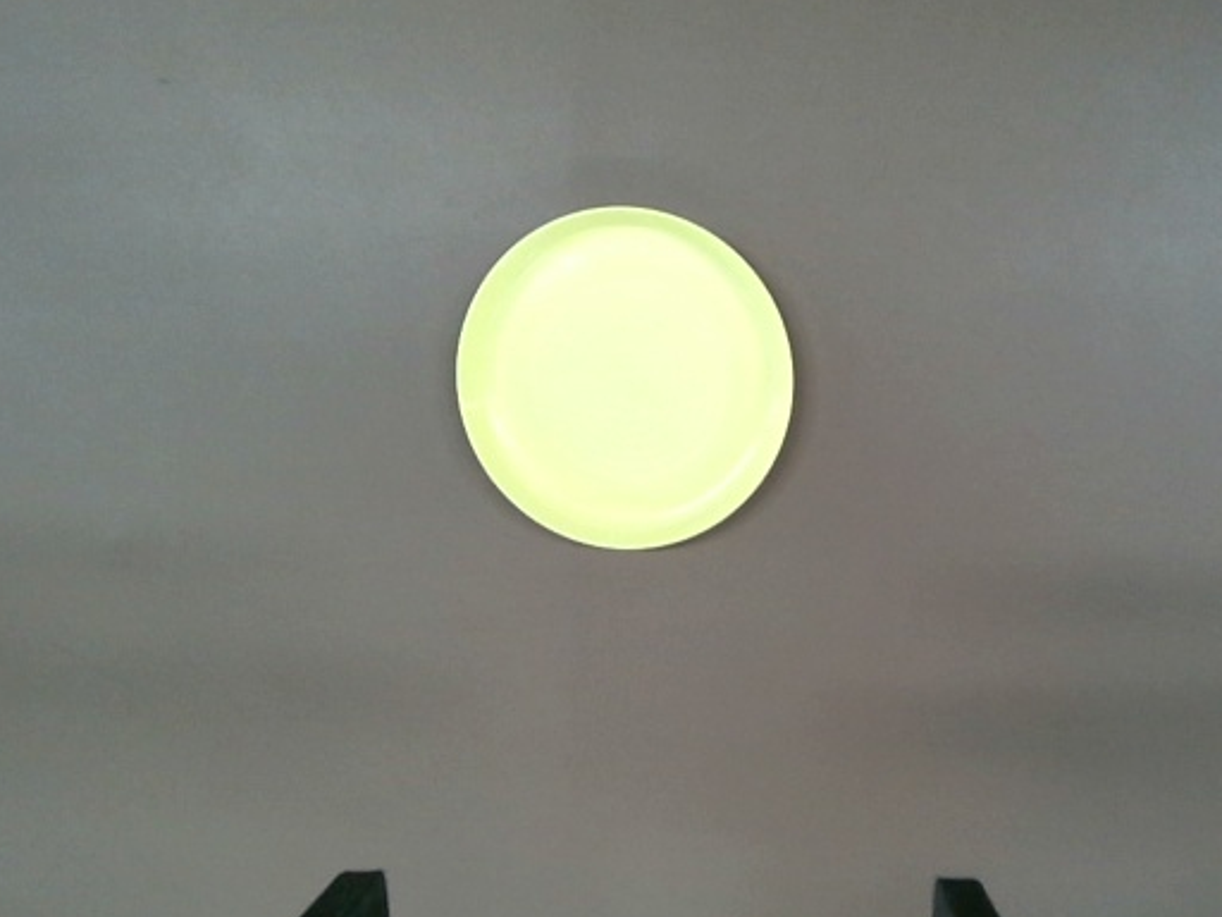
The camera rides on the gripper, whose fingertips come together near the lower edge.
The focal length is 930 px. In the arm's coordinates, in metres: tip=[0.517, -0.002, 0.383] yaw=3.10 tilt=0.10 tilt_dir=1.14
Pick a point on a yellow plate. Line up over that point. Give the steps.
Yellow plate: pixel (621, 364)
Going straight down, the gripper lands at: (732, 529)
Offset right in the picture ≈ -0.060 m
Offset up in the picture ≈ 0.095 m
Picture right, in the arm's axes = (cos(yaw), sin(yaw)) = (cos(3.10), sin(3.10)) = (-0.999, 0.042)
Picture up, in the arm's axes = (-sin(yaw), cos(yaw)) = (-0.042, -0.999)
Move = offset right × picture right + offset up × picture up = -0.060 × (-0.999, 0.042) + 0.095 × (-0.042, -0.999) = (0.056, -0.097) m
New position = tip + move = (0.517, -0.002) + (0.056, -0.097) = (0.573, -0.099) m
Distance to move = √(0.056² + (-0.097)²) = 0.112 m
Lined up before moving (within 0.02 m)? 0.112 ≥ 0.02, so no
